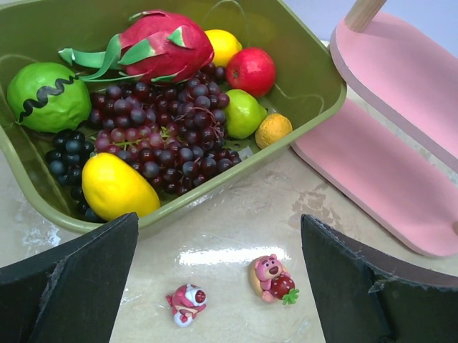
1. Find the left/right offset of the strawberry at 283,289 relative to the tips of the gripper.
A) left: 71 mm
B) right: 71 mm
B
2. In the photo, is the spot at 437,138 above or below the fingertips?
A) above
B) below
A
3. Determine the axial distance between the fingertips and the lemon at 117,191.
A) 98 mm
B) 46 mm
A
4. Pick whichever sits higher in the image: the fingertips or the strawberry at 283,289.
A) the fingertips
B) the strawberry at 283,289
A
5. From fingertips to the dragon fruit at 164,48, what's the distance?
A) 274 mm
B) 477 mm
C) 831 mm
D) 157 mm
A
